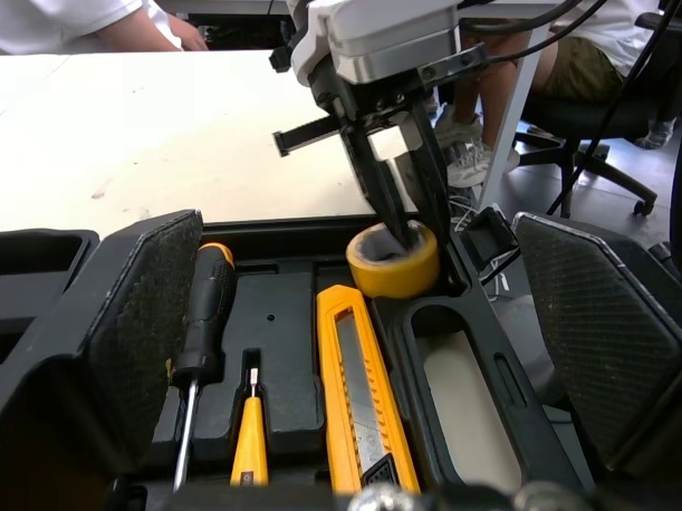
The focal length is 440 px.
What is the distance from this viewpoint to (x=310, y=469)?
0.167 metres

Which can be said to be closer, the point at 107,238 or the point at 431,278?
the point at 107,238

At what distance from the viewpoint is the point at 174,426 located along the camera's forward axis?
0.553 feet

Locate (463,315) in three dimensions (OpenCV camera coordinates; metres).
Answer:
(0.055, 0.027, 0.197)

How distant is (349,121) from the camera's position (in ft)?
0.696

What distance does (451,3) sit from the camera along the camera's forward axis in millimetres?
142

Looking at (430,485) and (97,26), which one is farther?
(97,26)

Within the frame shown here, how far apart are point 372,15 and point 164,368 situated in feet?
0.404

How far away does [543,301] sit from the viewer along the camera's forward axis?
3.44 inches

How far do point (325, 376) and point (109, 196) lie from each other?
0.241 meters

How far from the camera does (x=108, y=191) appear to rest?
332mm

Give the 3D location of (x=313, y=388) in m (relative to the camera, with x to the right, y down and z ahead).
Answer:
(-0.012, 0.055, 0.179)

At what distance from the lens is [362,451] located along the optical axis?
0.164 m

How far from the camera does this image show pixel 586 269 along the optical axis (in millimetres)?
74

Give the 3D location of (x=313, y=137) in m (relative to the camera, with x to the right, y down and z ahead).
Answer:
(-0.016, -0.067, 0.247)

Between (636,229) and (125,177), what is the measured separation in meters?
1.415

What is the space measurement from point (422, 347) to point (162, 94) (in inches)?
16.89

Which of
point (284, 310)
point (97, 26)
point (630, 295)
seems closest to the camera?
point (630, 295)

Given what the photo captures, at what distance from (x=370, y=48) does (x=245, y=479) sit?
0.157 m

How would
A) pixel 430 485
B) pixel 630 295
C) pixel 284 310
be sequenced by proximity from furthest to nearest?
1. pixel 284 310
2. pixel 430 485
3. pixel 630 295

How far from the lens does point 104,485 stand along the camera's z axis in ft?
0.214

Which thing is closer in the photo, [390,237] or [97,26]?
[390,237]

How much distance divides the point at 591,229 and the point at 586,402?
0.030 m
